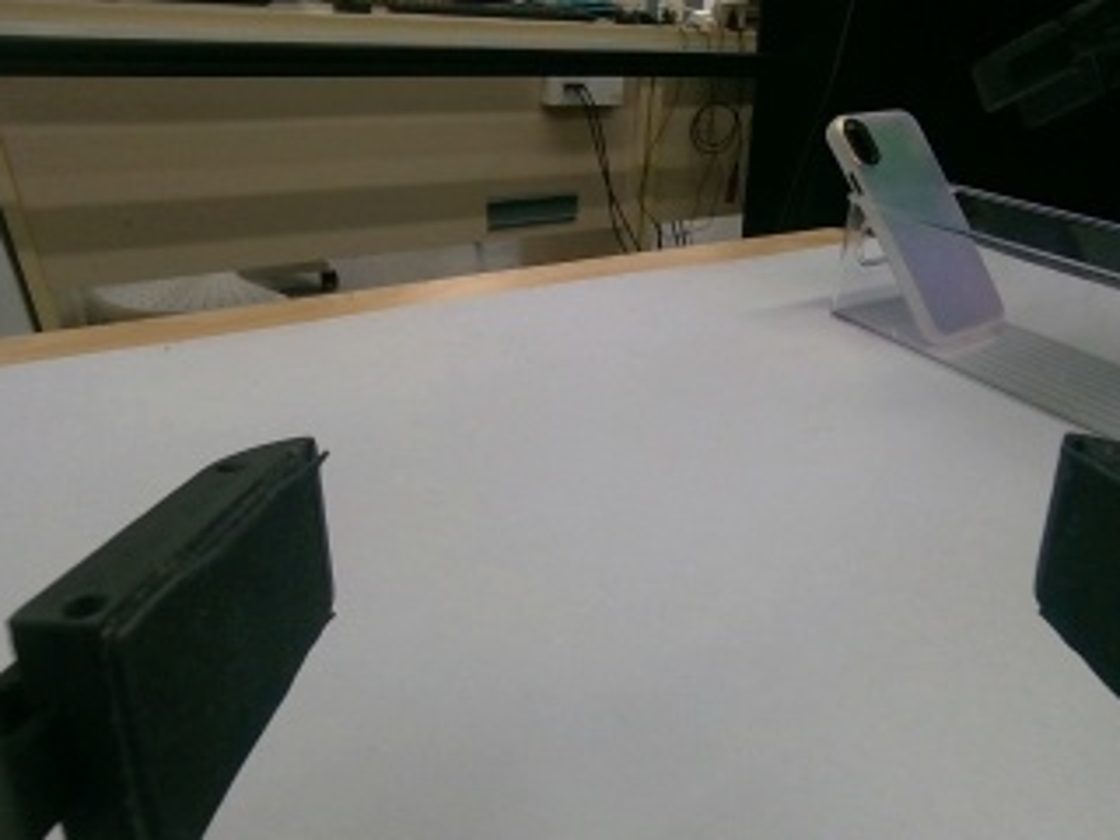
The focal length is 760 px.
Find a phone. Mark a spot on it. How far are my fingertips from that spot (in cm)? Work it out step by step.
Where the fingertips would meet: pixel (664, 470), depth ~ 11.4 cm
Phone: pixel (880, 145), depth ~ 44.5 cm
Forward = object depth - fingertip depth = 44.5 - 11.4 = 33.1 cm
Right of the fingertips ~ 15.6 cm
Down from the fingertips ~ -16.9 cm
Distance = sqrt(forward**2 + right**2 + down**2) = sqrt(33.1**2 + 15.6**2 + (-16.9)**2) = 40.3 cm
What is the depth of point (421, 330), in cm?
41.7
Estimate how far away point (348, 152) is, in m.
1.336
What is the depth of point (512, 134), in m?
1.468
